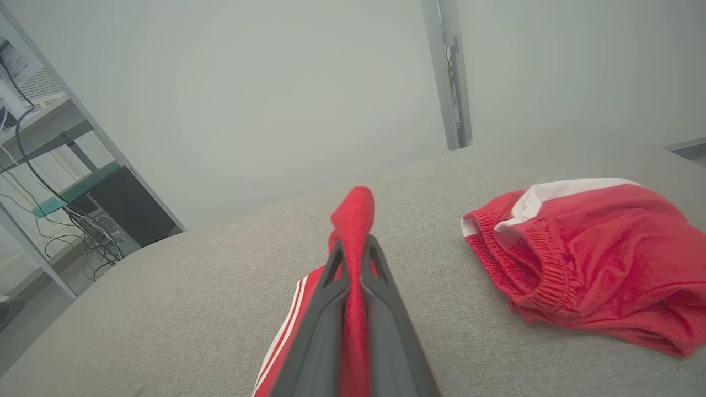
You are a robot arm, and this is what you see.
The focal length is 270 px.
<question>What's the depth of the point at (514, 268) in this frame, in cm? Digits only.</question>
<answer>21.3</answer>
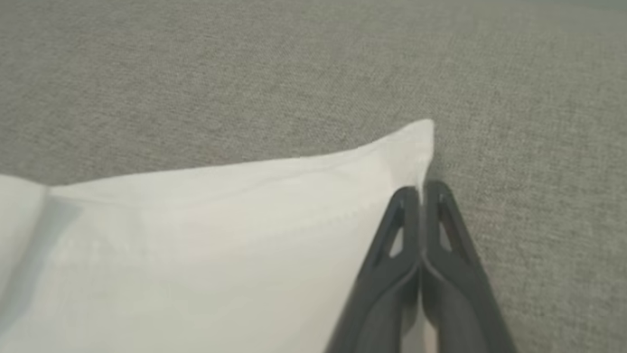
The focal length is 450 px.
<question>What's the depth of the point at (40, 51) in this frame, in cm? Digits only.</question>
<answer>22.7</answer>
